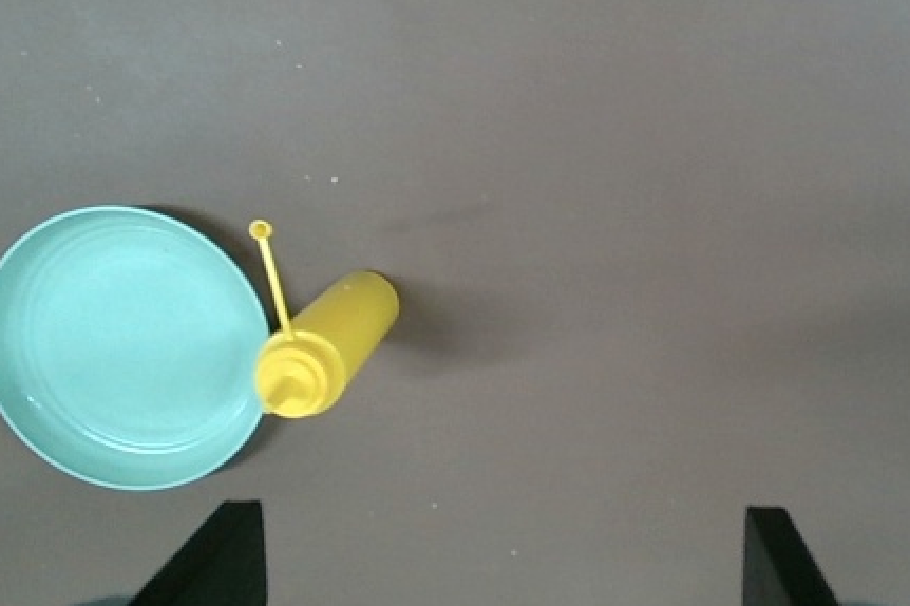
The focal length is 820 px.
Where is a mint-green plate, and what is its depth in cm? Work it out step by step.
Pixel: (123, 328)
Edges: (122, 207), (122, 488)
Apparent span = 488 − 207 = 281 px
True span ≈ 19.7 cm
Distance = focal length × true span / apparent span = 820 × 19.7 / 281 = 57.5 cm
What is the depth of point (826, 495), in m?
0.578
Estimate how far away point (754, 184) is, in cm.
54.2
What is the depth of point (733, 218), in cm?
54.6
